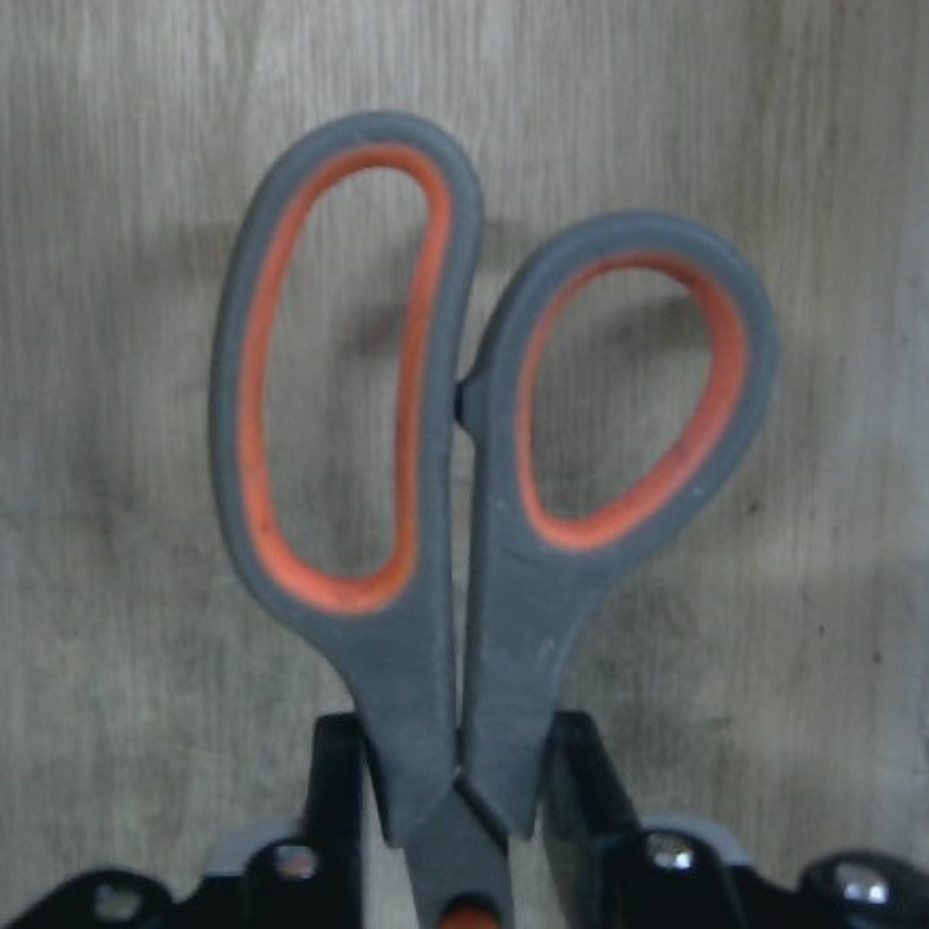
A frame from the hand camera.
Q: Determine whether the handle @ (378, 622) is within 3 inches of the end-effector fingertips. Return a boolean.
A: True
